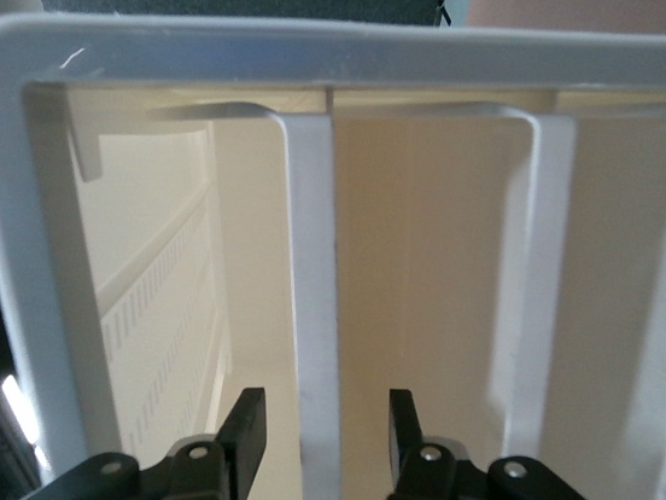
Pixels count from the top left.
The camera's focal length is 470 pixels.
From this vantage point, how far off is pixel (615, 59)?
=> I'd estimate 114mm.
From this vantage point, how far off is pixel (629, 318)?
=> I'd estimate 181mm.
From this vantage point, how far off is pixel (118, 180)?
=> I'd estimate 165mm.
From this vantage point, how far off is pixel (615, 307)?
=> I'd estimate 185mm.
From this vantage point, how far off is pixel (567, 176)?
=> I'd estimate 126mm.
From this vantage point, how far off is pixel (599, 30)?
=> I'd estimate 328mm.
